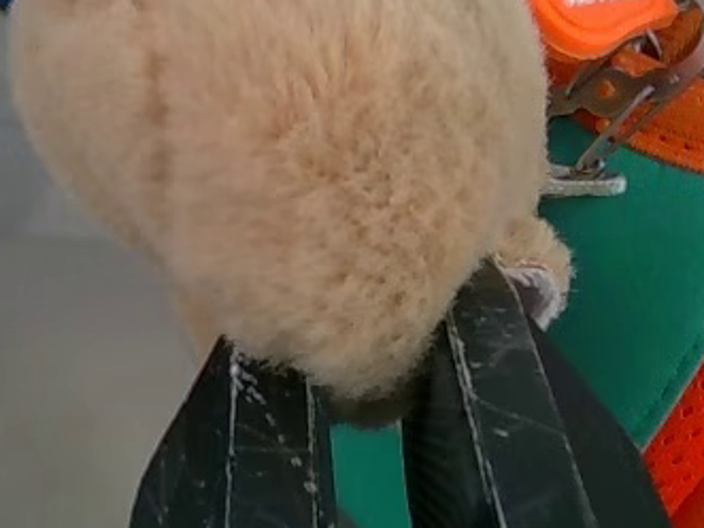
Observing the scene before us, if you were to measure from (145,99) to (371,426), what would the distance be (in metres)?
0.035

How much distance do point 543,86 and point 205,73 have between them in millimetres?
34

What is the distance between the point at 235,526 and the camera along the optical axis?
61 mm

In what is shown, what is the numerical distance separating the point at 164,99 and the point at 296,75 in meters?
0.011

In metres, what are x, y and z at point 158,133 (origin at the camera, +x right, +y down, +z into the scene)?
(-0.016, -0.011, 0.067)

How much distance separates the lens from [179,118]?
0.218 feet

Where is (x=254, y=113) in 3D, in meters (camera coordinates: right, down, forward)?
(-0.008, -0.012, 0.065)

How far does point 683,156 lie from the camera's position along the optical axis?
12.4 cm

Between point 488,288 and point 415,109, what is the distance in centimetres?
1.8

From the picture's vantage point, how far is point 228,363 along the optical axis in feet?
0.224

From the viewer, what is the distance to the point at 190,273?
69mm

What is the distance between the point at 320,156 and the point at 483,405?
0.075 feet

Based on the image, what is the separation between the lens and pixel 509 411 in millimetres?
66

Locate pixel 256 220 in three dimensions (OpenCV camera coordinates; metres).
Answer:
(-0.008, -0.003, 0.066)

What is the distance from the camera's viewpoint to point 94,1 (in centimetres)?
7.0

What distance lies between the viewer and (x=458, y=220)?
71 mm

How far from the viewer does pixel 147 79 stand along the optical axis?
0.220ft
